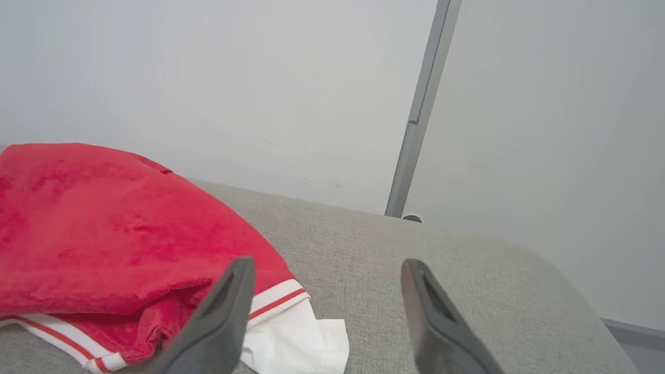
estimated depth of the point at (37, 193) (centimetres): 33.4
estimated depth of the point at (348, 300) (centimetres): 31.9
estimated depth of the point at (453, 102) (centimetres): 65.1
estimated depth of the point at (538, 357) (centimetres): 30.5
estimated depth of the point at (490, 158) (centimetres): 68.6
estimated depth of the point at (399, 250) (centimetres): 41.7
